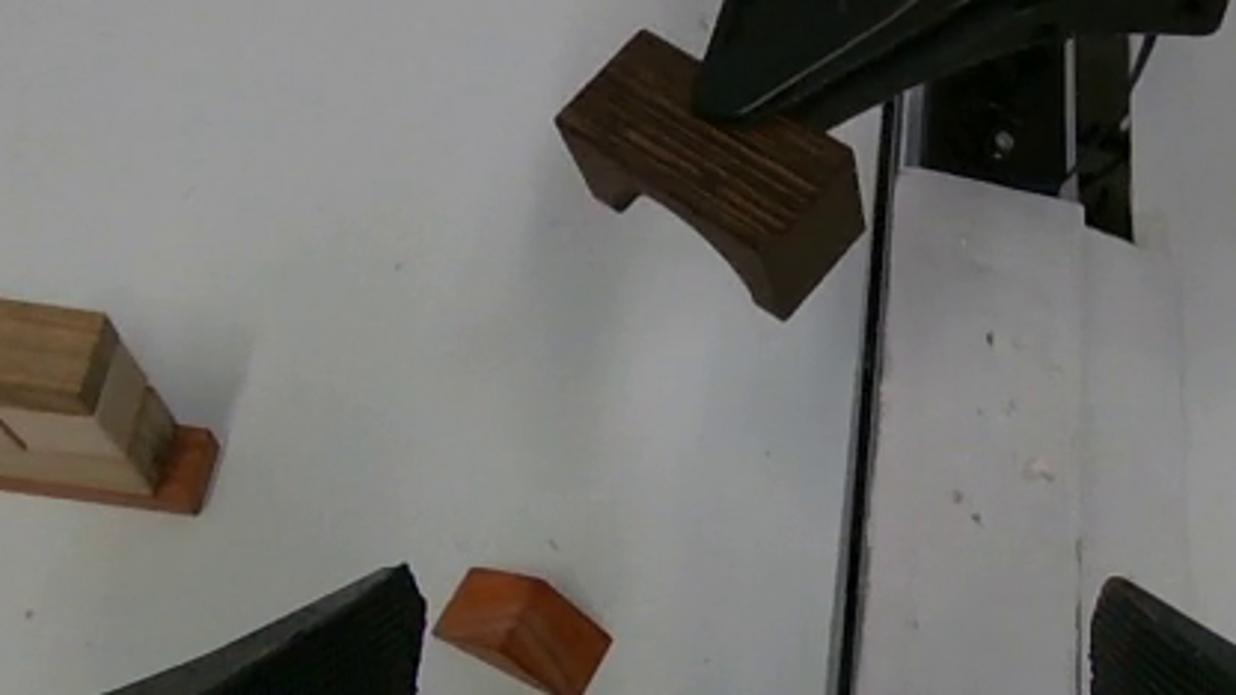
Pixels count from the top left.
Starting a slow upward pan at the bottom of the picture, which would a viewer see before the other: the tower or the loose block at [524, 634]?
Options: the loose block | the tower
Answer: the loose block
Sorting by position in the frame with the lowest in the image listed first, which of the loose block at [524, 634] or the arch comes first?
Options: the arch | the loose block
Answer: the loose block
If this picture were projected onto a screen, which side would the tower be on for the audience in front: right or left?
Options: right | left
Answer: left
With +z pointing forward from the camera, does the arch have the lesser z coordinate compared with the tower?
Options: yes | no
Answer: yes
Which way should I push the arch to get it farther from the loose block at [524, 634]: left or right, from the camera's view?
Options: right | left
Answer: right
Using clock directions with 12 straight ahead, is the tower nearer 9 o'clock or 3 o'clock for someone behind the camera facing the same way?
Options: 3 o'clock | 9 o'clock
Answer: 9 o'clock
